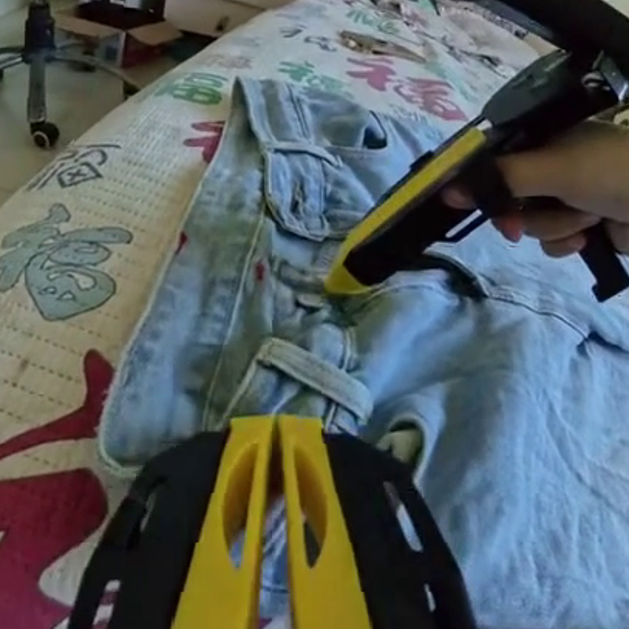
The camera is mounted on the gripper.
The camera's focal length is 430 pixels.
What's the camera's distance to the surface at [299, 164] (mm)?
Maybe 354 mm.
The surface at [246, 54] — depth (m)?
It's roughly 0.580 m from the lens.
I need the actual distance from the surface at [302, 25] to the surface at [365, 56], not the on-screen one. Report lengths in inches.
The distance is about 5.9 in.
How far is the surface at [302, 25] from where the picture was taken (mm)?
Estimated at 794 mm.
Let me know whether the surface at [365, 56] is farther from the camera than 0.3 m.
Yes.
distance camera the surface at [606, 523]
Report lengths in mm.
Looks like 260 mm.
